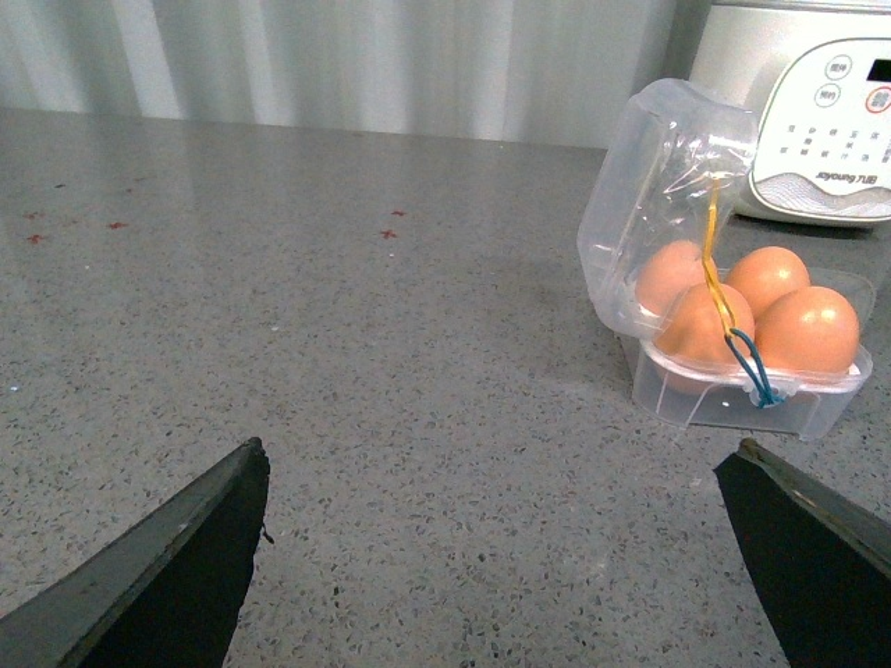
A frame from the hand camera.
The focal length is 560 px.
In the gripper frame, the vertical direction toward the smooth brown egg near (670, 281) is down.
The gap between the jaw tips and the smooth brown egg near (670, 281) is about 188 mm.
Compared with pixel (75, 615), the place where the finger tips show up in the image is higher.
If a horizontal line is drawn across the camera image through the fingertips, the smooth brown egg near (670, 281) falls above it.
